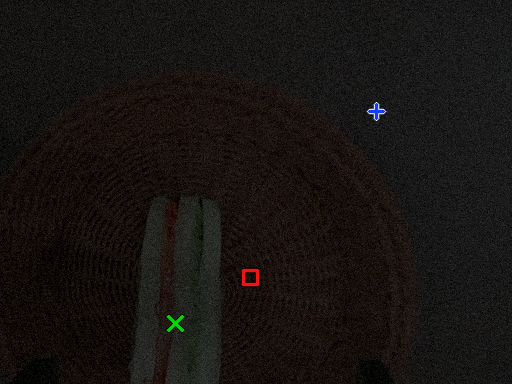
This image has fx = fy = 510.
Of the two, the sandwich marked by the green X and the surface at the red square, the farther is the surface at the red square.
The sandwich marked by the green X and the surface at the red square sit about 7.7cm from each other.
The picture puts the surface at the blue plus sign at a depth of 35.8cm.
